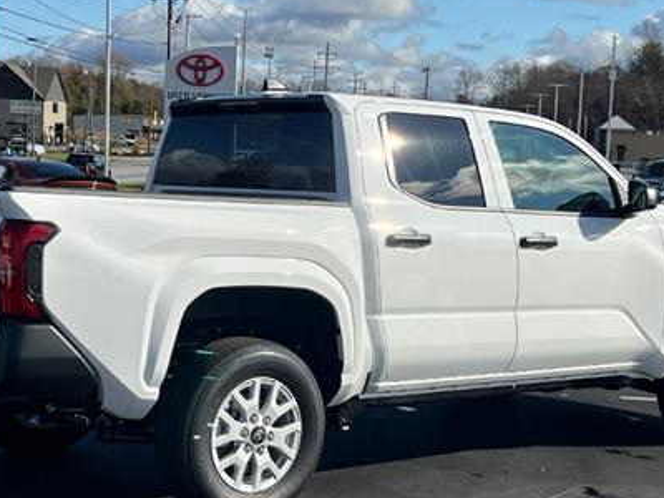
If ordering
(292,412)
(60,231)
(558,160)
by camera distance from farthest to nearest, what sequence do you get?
(558,160) → (292,412) → (60,231)

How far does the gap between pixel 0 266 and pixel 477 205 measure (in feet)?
8.50

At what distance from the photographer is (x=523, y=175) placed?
615cm

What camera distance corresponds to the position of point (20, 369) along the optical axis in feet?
14.1

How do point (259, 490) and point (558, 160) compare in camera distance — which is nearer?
point (259, 490)

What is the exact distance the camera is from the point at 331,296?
16.9 ft

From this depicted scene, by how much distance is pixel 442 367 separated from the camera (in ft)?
18.5

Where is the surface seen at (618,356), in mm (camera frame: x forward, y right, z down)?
(6459, 1680, 629)

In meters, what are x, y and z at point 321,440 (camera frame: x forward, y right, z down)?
(5.24, -0.05, 0.92)

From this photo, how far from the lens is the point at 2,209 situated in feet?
14.1

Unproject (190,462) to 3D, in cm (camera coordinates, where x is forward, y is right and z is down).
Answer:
(474, -62, 93)

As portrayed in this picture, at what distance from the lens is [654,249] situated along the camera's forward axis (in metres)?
6.58

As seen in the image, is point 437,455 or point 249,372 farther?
point 437,455

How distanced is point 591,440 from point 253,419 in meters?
2.90

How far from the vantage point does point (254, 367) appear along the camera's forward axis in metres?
4.95

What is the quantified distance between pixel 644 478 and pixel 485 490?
3.23 feet

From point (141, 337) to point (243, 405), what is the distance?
628 mm

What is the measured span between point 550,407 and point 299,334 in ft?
10.6

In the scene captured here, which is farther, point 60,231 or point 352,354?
point 352,354

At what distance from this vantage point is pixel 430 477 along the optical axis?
6026 mm

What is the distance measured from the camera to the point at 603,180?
21.3 feet

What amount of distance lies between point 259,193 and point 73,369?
68.4 inches

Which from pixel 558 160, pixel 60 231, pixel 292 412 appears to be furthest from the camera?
pixel 558 160
